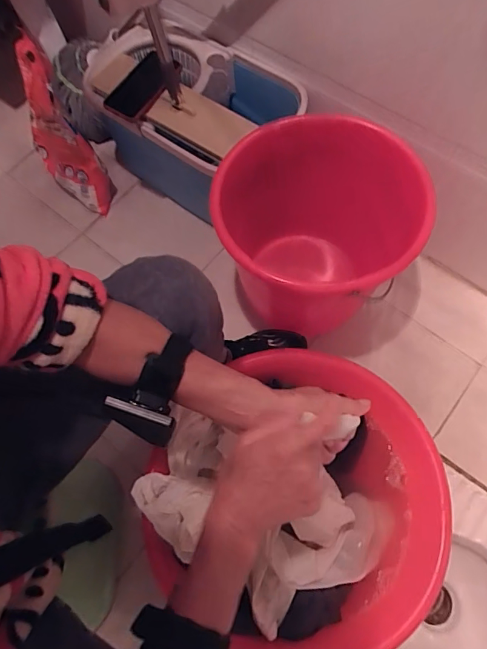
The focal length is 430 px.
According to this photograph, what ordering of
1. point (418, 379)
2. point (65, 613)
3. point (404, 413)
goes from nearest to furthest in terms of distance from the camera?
point (65, 613), point (404, 413), point (418, 379)

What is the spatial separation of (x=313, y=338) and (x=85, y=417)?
59.1 centimetres

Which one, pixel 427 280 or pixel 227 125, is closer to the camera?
pixel 227 125

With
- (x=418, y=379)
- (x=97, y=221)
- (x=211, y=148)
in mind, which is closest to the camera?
(x=211, y=148)

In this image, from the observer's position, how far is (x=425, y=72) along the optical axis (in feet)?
2.333

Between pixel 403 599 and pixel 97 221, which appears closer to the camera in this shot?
pixel 403 599

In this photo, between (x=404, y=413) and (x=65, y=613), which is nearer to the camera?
(x=65, y=613)

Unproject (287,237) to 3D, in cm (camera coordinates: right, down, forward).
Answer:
(10.2, -20.3, 100.7)

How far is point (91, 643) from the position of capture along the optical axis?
44.7 centimetres

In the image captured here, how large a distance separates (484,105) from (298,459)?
0.663m

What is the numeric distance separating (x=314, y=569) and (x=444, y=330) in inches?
22.50

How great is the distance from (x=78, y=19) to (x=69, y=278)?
1243 mm

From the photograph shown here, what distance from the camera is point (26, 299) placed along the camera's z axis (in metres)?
0.340

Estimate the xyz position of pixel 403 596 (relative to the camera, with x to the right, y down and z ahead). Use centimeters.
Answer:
(24.3, 41.4, 66.0)

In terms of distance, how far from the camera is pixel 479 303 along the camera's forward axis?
973mm

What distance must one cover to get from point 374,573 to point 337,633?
0.111m

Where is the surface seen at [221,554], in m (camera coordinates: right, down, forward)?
(-0.017, 0.181, 0.341)

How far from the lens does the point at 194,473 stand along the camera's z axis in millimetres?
702

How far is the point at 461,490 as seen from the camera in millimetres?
839

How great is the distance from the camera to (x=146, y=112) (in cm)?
84.4

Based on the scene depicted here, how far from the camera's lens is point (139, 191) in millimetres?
1143

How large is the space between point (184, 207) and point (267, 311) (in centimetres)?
36.4

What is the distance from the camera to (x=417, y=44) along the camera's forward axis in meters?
0.690
